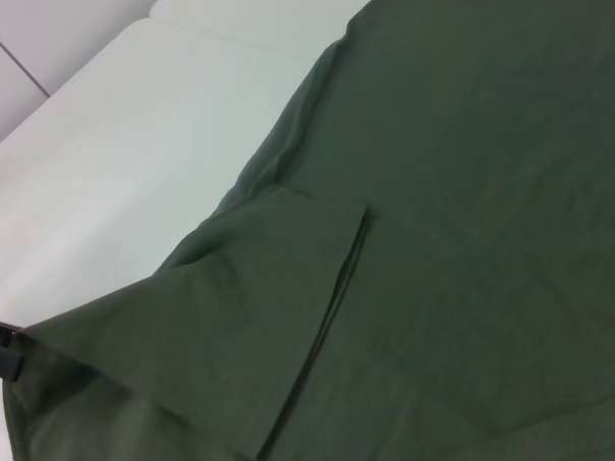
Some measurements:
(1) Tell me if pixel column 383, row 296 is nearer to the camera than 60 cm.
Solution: yep
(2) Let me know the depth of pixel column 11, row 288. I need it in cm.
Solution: 56.6 cm
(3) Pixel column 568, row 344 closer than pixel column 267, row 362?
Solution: yep
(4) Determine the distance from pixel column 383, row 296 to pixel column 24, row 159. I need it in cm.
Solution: 49.6 cm
